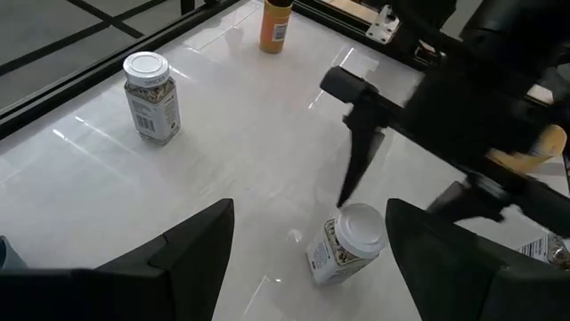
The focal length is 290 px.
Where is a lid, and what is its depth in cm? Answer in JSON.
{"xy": [145, 65], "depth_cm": 30.3}
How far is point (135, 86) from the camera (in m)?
0.308
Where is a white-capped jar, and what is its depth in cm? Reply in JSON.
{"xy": [151, 84], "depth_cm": 30.2}
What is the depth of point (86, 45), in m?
1.736
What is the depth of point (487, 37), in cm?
16.1
